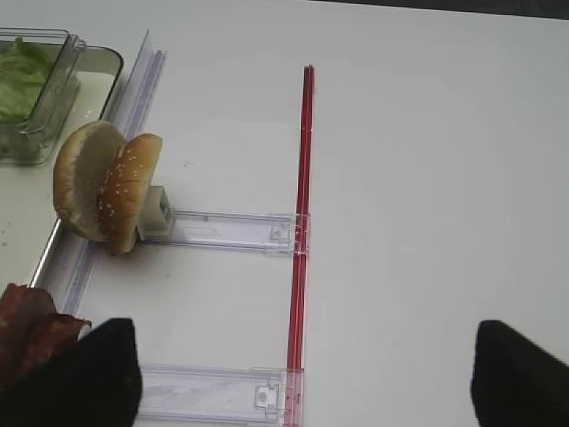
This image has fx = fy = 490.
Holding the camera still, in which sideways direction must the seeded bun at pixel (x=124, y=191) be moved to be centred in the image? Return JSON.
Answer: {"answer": "right"}
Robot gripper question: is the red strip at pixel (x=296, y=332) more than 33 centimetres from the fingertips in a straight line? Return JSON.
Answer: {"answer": false}
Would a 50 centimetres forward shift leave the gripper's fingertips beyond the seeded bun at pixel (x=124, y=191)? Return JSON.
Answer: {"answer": true}
